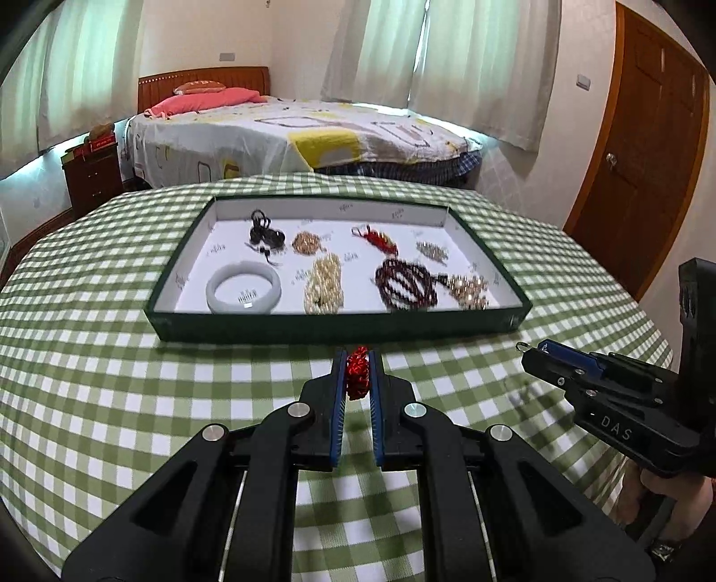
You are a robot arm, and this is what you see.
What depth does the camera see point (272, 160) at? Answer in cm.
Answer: 53.8
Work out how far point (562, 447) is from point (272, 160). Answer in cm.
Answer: 66.5
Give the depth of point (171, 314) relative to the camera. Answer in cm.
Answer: 15.9
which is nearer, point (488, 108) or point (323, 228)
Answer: point (323, 228)
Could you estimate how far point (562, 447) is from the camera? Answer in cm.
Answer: 14.8
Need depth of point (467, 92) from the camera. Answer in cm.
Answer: 126.3
